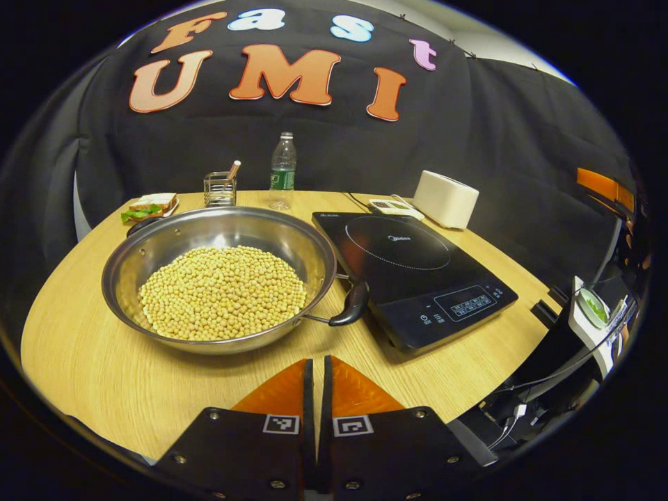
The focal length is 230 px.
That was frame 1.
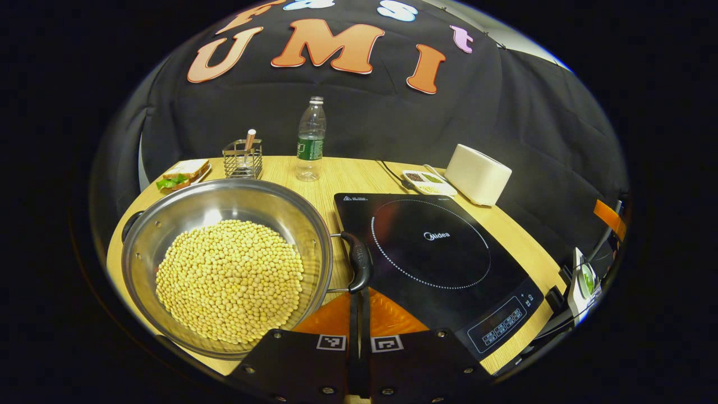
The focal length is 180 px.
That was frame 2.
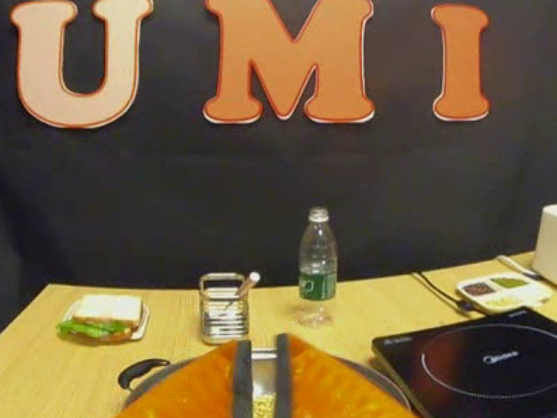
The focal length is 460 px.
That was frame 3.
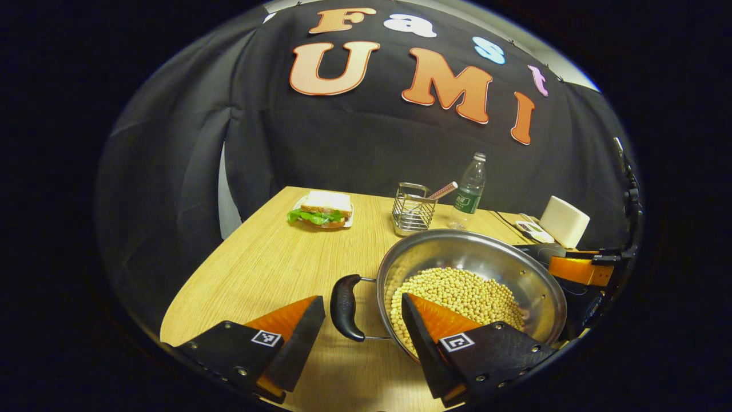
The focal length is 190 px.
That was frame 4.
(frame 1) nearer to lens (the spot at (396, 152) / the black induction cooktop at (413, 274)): The black induction cooktop at (413, 274)
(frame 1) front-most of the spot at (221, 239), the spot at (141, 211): The spot at (221, 239)
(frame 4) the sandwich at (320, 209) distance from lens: 35.2 cm
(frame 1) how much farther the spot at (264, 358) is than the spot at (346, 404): 10.1 cm
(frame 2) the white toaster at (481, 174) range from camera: 41.1 cm
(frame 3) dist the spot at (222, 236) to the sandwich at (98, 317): 39.0 cm
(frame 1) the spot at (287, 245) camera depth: 31.2 cm
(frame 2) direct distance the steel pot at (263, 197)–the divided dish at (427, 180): 43.0 cm
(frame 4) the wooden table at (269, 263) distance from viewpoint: 24.2 cm
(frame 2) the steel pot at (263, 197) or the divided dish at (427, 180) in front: The steel pot
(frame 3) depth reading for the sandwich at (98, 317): 62.8 cm
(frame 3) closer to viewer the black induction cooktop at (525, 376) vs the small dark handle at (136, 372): The black induction cooktop
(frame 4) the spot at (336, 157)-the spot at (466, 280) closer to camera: The spot at (466, 280)
